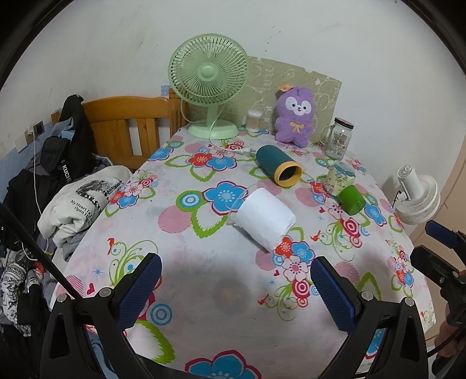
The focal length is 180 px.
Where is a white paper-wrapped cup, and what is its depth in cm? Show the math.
Location: (266, 217)
Endpoints: (242, 202), (285, 234)
Size in the image = sqrt((285 - 242)^2 + (234 - 202)^2) = 54 px
Actual size ≈ 7.0 cm
Depth = focal length * actual size / size in the image = 180 * 7.0 / 54 = 23.3 cm
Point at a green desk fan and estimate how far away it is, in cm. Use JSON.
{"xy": [209, 87], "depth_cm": 39.5}
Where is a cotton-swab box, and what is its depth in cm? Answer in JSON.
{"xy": [254, 121], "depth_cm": 60.1}
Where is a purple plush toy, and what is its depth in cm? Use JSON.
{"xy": [295, 117], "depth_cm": 52.1}
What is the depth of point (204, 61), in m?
0.341
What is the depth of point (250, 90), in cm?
56.4
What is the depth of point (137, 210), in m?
0.284
